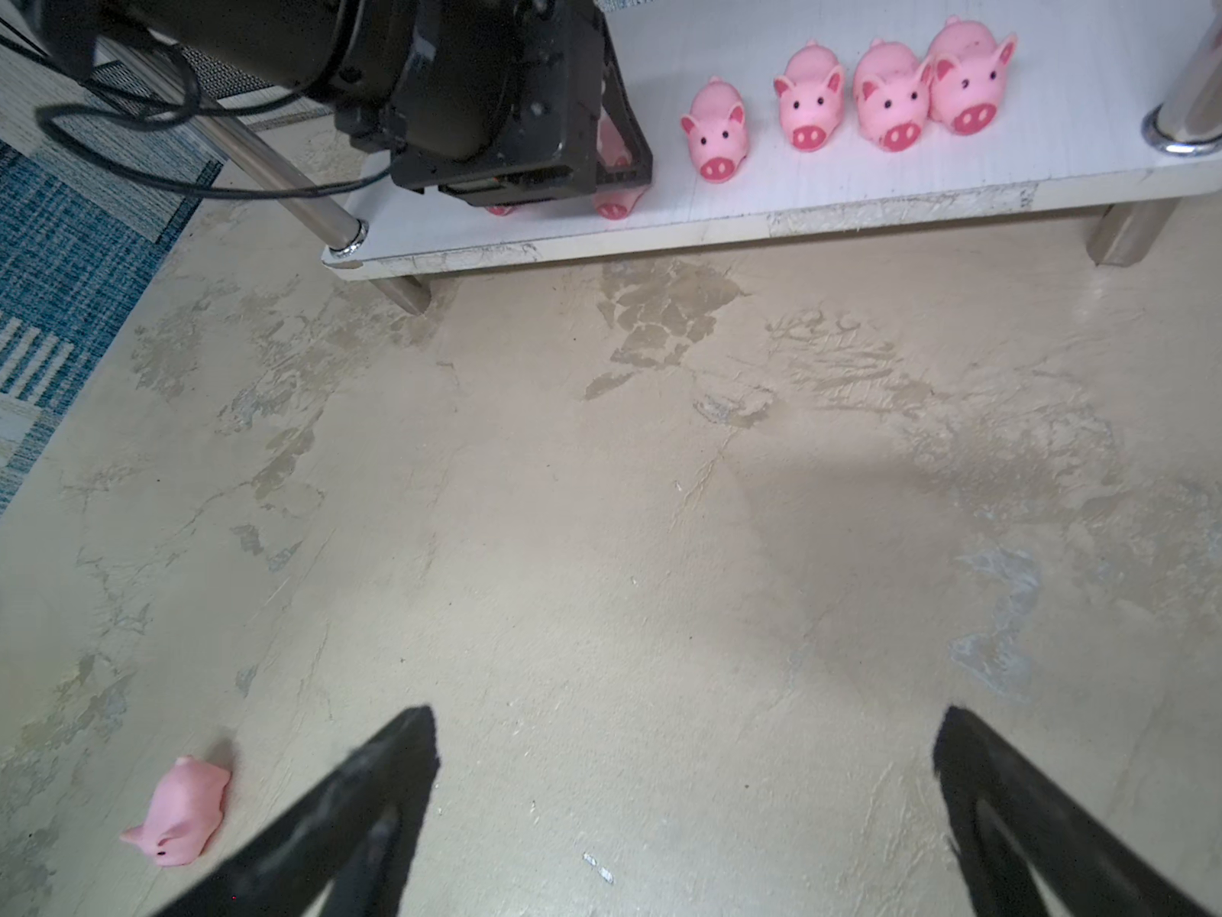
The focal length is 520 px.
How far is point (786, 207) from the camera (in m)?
0.256
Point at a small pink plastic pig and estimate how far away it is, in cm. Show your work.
Location: (184, 816)
Endpoints: (154, 790), (212, 833)
Apparent size = sqrt((212 - 154)^2 + (833 - 790)^2) = 72 px
Actual size: about 3.7 cm
Distance = focal length * actual size / apparent size = 520 * 3.7 / 72 = 26.7 cm
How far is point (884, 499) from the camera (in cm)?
25.3
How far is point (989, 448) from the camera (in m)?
0.248
